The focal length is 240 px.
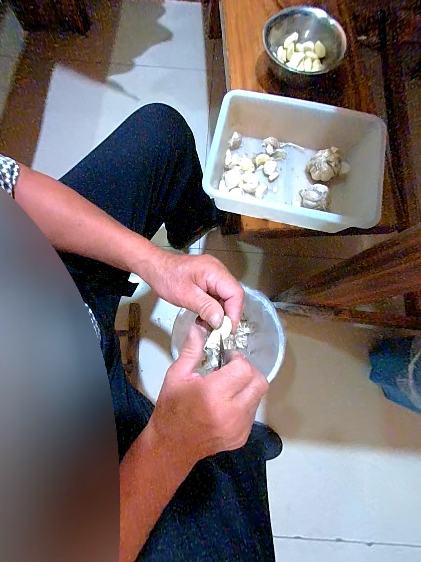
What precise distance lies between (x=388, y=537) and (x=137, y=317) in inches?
36.70

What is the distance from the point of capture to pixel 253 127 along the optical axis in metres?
0.457

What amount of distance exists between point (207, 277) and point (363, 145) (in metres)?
0.394

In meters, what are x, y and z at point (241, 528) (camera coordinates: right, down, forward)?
(0.043, 0.348, 0.353)

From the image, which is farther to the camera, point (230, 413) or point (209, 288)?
point (209, 288)

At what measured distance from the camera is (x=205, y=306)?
25.0 cm

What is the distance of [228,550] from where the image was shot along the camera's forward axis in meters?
0.328

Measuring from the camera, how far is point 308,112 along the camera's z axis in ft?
1.356

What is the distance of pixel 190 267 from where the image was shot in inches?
9.98

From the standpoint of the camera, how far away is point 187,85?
1077mm

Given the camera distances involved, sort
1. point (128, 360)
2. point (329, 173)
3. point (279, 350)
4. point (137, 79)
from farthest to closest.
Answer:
point (137, 79) → point (128, 360) → point (279, 350) → point (329, 173)

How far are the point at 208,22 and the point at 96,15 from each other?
0.519 m

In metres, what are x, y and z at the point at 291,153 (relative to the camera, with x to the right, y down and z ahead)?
(0.154, -0.241, 0.464)

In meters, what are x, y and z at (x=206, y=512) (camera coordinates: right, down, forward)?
(-0.006, 0.337, 0.363)

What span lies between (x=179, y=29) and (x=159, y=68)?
0.252 m

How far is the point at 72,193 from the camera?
0.991 feet

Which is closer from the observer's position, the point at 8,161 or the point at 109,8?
the point at 8,161

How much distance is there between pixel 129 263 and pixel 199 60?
3.987ft

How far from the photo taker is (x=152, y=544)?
1.049 feet

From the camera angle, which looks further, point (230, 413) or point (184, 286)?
point (184, 286)

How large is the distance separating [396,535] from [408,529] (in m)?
0.038

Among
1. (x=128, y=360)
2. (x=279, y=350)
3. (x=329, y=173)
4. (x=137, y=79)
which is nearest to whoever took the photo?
(x=329, y=173)

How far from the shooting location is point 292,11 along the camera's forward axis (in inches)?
18.36
